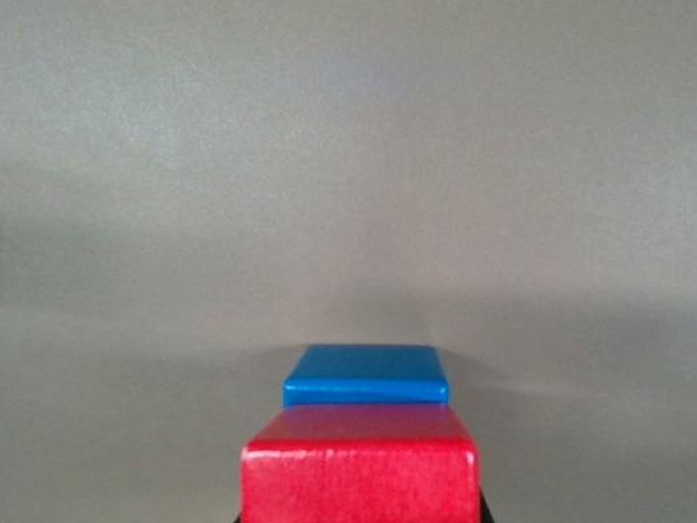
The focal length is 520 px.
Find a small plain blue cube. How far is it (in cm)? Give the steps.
Pixel: (335, 373)
Opposite edges: (289, 376), (444, 372)
Apparent span = √((444 − 289)² + (376 − 372)²) = 155 px
Real span ≈ 4.8 cm
Depth = focal length × real span / apparent span = 520 × 4.8 / 155 = 16.1 cm
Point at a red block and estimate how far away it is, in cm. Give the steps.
Pixel: (359, 511)
Opposite edges: (241, 521), (478, 521)
Apparent span = 478 − 241 = 237 px
Real span ≈ 5.2 cm
Depth = focal length × real span / apparent span = 520 × 5.2 / 237 = 11.4 cm
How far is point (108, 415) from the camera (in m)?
0.200
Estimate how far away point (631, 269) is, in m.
0.193
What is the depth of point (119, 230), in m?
0.189
